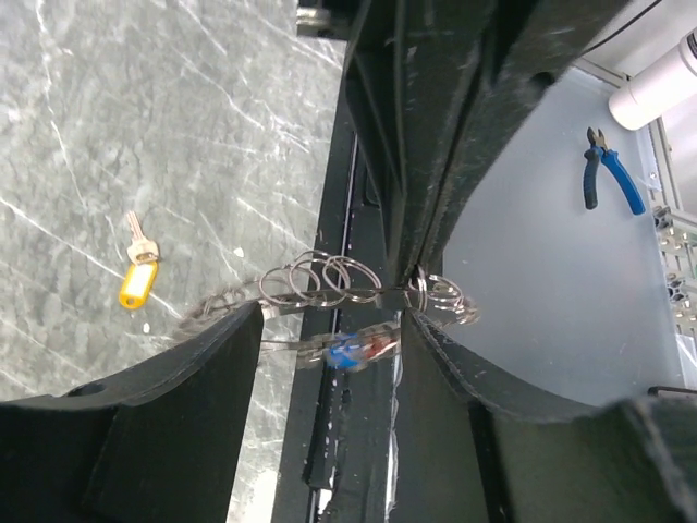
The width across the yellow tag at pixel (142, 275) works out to 2.3 centimeters.
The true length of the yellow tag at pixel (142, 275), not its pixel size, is 4.1 centimeters.
